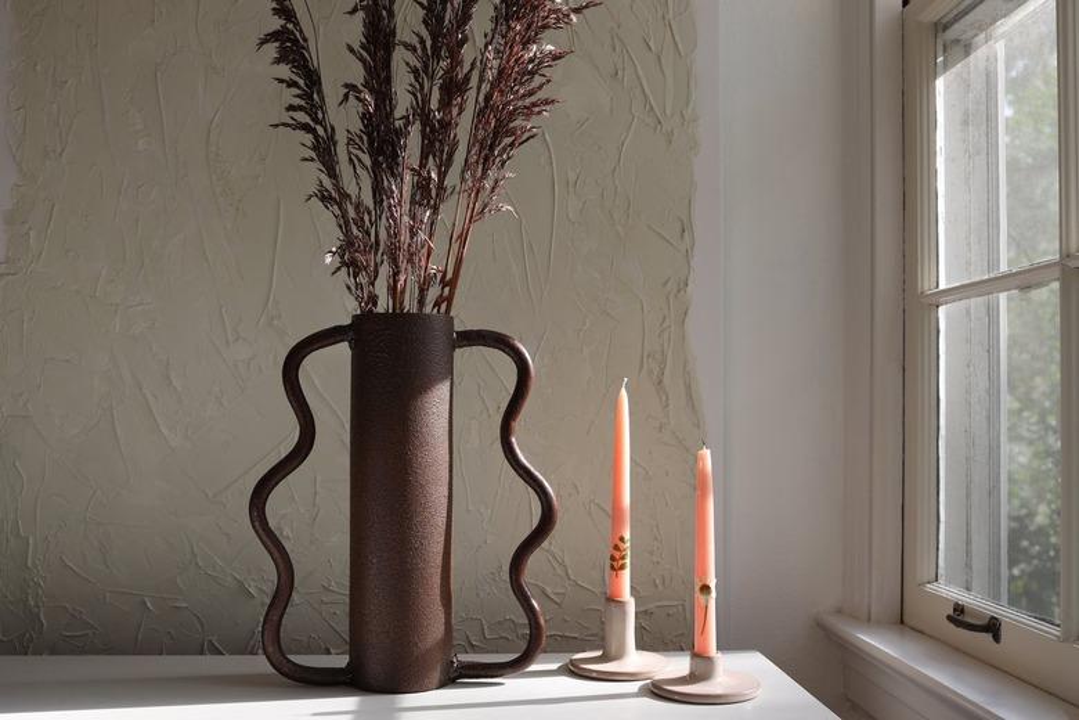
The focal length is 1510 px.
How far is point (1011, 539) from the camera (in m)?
1.531
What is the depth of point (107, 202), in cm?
174.8
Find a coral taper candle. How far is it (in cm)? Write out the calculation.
Location: (619, 504)
Endpoints: (616, 598), (624, 382)
Size in the image = √((624 − 616)² + (598 − 382)²) = 216 px
True size ≈ 21.9 cm
Depth = focal length × true size / size in the image = 1510 × 21.9 / 216 = 153.1 cm
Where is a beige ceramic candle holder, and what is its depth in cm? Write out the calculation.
Location: (707, 683)
Endpoints: (650, 683), (760, 684)
Size in the image = √((760 − 650)² + (684 − 683)²) = 110 px
True size ≈ 10.6 cm
Depth = focal length × true size / size in the image = 1510 × 10.6 / 110 = 145.5 cm
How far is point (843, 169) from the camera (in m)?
1.807
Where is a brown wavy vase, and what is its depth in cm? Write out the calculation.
Location: (400, 504)
Endpoints: (394, 690), (406, 316)
Size in the image = √((406 − 394)² + (690 − 316)²) = 374 px
True size ≈ 36.5 cm
Depth = focal length × true size / size in the image = 1510 × 36.5 / 374 = 147.4 cm
